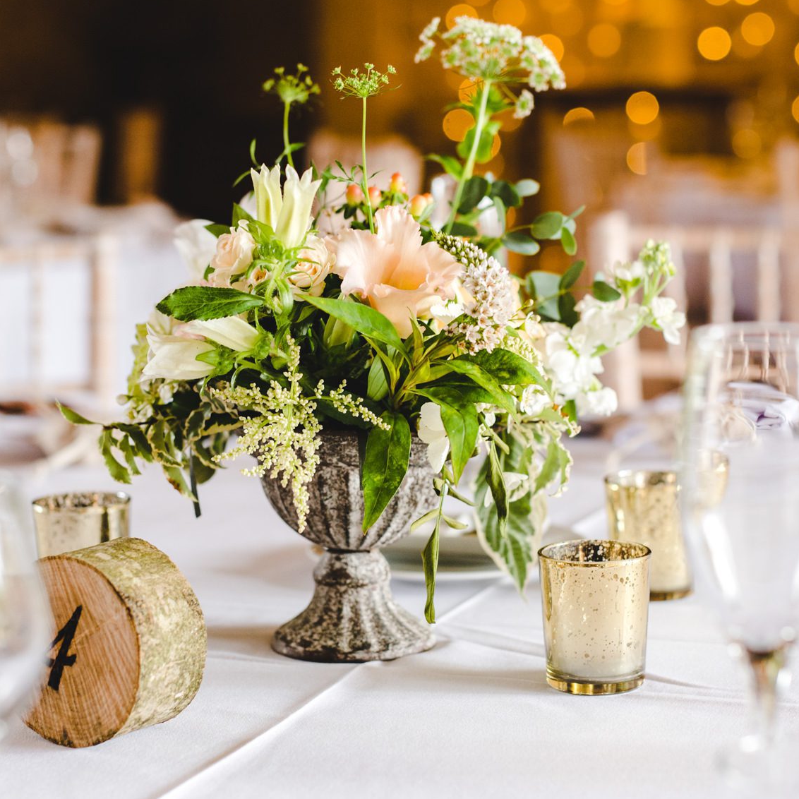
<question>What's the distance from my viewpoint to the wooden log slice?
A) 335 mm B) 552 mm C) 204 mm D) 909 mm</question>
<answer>D) 909 mm</answer>
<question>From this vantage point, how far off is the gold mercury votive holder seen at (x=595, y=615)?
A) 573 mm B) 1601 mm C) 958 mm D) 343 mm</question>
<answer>C) 958 mm</answer>
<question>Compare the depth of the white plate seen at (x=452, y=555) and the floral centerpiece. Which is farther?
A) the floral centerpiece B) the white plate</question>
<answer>B) the white plate</answer>
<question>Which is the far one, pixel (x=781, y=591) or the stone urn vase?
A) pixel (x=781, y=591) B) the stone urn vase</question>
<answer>B) the stone urn vase</answer>
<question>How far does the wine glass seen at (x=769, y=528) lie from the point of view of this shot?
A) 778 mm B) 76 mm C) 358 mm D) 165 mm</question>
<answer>A) 778 mm</answer>
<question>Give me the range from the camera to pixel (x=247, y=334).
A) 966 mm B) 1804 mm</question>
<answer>A) 966 mm</answer>
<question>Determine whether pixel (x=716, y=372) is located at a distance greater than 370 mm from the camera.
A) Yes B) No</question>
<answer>A) Yes</answer>
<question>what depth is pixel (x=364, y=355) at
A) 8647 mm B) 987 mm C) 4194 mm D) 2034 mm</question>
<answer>B) 987 mm</answer>
